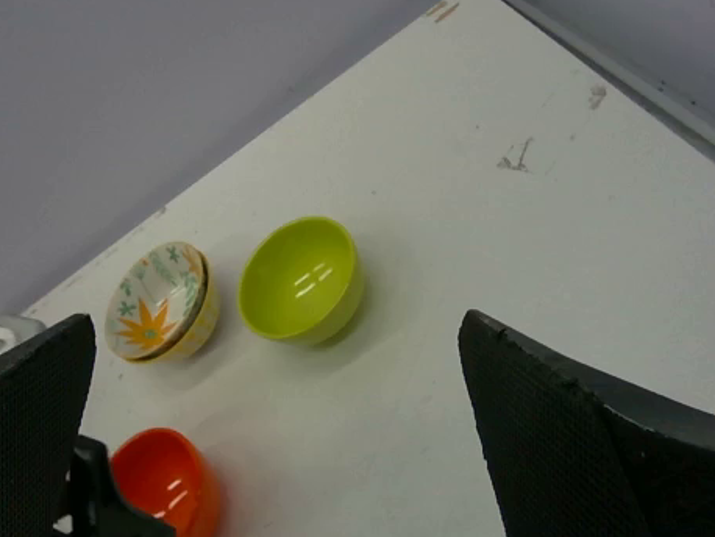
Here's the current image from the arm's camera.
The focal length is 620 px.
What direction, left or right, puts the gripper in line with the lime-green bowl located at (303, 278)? Going by the photo, right.
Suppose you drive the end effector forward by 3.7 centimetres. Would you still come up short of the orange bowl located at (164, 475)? yep
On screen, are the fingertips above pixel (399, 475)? Yep.
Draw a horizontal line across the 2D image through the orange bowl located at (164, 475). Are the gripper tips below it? Nope.
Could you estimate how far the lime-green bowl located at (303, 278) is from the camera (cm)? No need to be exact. The lime-green bowl located at (303, 278) sits about 53 centimetres away.
